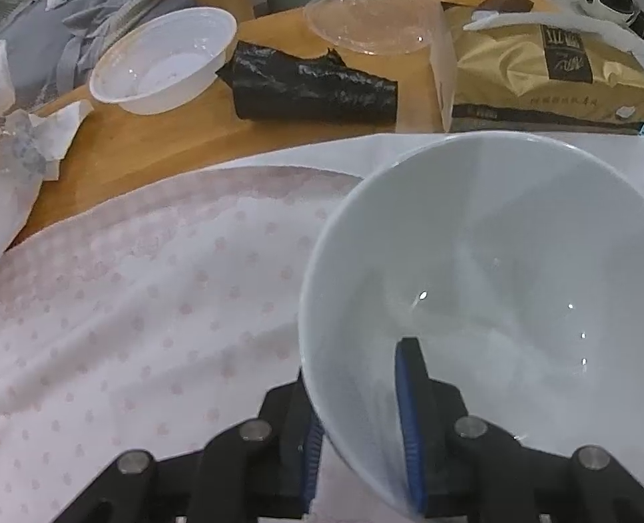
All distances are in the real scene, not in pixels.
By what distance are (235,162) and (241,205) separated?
3.0cm

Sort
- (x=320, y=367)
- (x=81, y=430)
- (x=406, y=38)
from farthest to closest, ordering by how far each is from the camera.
1. (x=406, y=38)
2. (x=81, y=430)
3. (x=320, y=367)

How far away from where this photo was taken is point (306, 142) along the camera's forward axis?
0.281 metres

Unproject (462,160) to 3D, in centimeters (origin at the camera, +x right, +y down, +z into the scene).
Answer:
(4.5, -3.3, 12.4)

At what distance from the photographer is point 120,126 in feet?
1.046

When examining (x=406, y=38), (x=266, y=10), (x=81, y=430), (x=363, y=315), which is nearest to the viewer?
(x=363, y=315)

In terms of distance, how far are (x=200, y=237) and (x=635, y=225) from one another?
0.748 feet

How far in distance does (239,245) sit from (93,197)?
14.4 cm

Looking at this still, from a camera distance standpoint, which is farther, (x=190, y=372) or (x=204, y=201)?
(x=204, y=201)

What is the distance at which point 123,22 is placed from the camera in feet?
2.201

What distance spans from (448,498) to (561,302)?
102mm

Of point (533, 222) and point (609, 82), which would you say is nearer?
point (533, 222)

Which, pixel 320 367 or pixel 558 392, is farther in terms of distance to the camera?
pixel 558 392

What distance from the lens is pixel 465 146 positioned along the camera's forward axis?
120mm

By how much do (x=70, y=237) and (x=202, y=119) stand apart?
0.139 m

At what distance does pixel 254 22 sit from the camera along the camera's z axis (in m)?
0.373

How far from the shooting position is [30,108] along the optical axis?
0.660 metres

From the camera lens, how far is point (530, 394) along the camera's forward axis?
134 mm

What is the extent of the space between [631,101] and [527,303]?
0.196 m

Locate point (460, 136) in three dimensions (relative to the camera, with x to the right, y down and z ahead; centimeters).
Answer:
(4.4, -4.0, 12.0)

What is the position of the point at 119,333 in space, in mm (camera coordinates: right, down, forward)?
(-124, 44, 225)

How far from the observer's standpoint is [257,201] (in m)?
0.255

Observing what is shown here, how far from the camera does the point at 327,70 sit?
0.865ft
